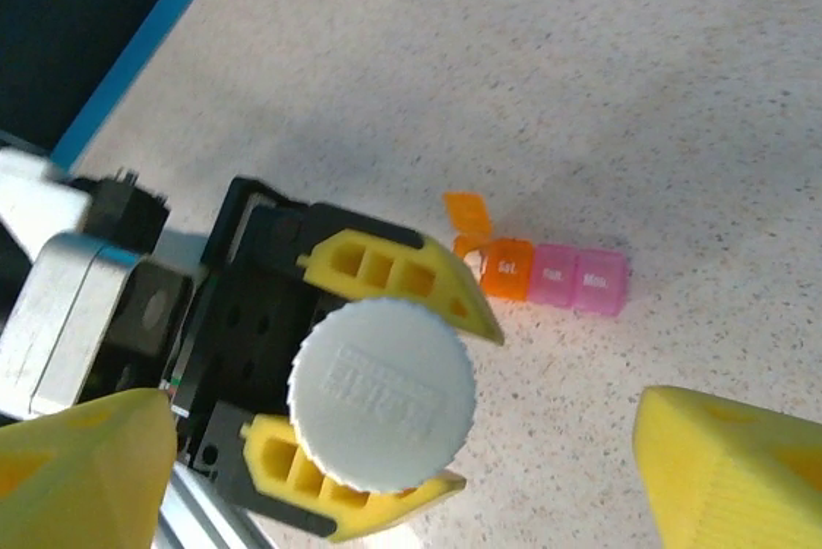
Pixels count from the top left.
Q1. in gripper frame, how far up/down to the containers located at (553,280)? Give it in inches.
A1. down by 5.2

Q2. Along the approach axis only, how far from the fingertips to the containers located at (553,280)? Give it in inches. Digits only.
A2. 9.4

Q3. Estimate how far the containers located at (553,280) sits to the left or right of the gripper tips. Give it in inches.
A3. right by 3.9

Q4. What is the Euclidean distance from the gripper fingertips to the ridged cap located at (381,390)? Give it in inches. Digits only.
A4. 1.2

